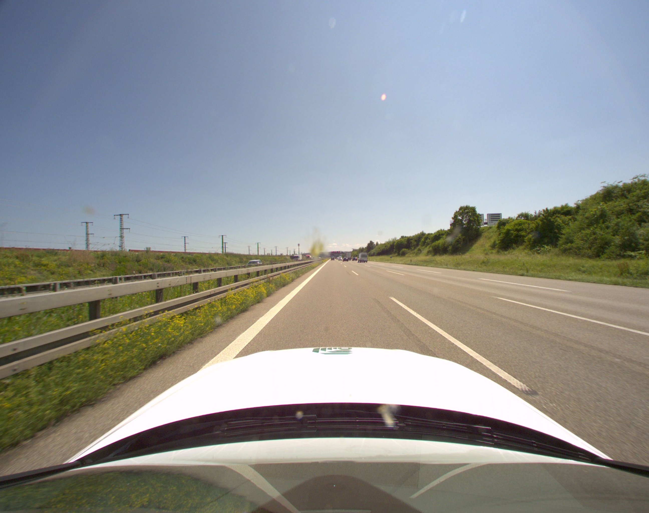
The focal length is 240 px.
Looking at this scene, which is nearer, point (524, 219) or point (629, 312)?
point (629, 312)

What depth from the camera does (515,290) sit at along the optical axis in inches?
412

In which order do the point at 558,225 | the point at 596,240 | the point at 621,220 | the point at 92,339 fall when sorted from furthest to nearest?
the point at 558,225 → the point at 596,240 → the point at 621,220 → the point at 92,339

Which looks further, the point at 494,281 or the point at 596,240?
the point at 596,240

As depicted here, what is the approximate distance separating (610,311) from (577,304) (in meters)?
0.90

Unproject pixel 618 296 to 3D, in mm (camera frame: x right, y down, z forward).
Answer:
(10253, 1459, 8591)

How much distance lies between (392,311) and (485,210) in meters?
77.5

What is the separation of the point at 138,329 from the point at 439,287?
11.4 m

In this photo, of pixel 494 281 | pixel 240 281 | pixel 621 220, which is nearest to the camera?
pixel 240 281

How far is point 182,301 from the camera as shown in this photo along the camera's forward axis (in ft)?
16.6

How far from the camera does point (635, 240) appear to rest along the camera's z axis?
17.7m

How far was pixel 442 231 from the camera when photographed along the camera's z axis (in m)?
63.7

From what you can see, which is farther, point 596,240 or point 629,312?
point 596,240

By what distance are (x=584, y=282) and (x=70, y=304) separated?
65.0 ft

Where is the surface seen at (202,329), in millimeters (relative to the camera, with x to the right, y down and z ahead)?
(-2518, 1467, 4842)

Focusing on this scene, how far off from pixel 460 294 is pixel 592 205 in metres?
25.0

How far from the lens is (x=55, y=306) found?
2.92 m

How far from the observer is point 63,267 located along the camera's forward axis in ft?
83.4

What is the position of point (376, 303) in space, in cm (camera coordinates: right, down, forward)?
(154, 156, 786)

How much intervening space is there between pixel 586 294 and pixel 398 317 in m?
8.45

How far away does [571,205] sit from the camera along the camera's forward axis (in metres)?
29.3

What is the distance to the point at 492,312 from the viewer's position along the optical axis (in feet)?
21.2

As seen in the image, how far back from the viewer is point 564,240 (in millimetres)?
24802
